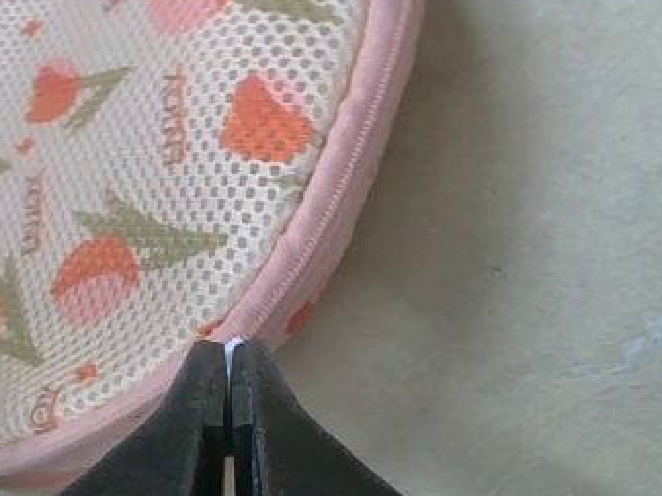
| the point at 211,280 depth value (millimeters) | 177 |
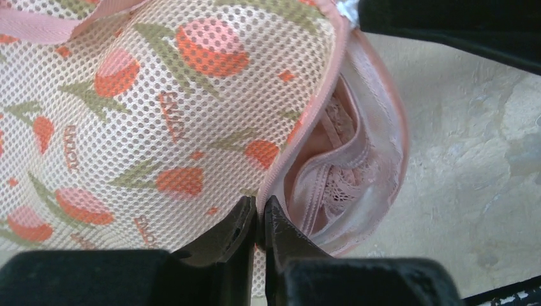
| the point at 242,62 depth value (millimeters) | 116 |
